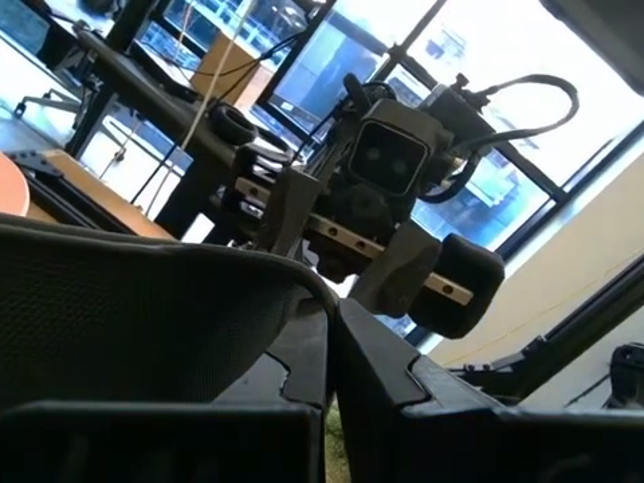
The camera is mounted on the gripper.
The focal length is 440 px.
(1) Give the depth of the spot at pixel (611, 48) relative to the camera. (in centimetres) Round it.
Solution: Roughly 298 centimetres from the viewpoint.
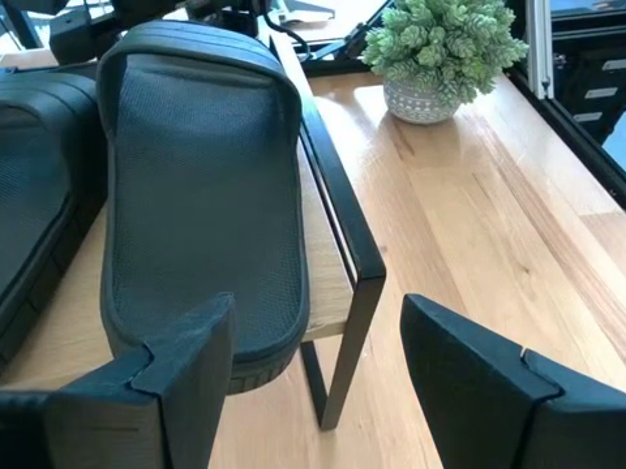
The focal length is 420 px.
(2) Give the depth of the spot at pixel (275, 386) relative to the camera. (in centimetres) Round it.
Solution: Roughly 30 centimetres from the viewpoint.
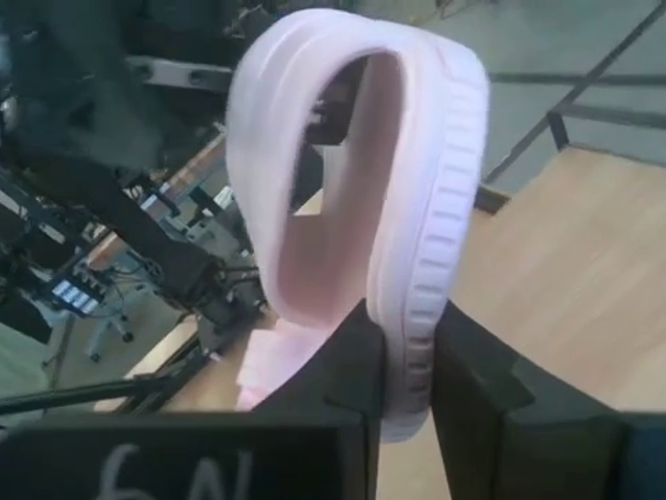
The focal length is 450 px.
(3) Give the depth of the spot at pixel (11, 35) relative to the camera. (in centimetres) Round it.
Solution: Roughly 17 centimetres from the viewpoint.
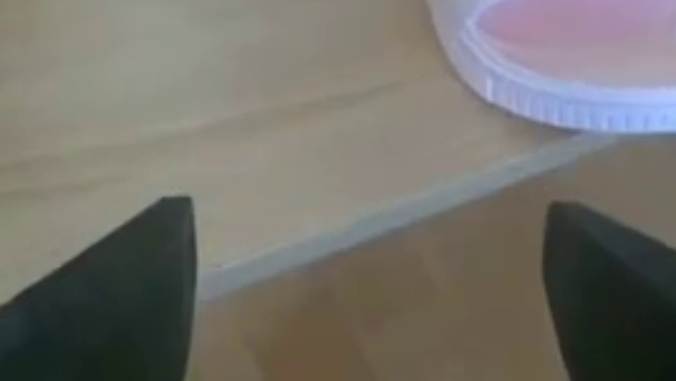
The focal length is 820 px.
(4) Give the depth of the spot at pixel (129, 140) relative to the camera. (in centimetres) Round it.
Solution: Roughly 29 centimetres from the viewpoint.
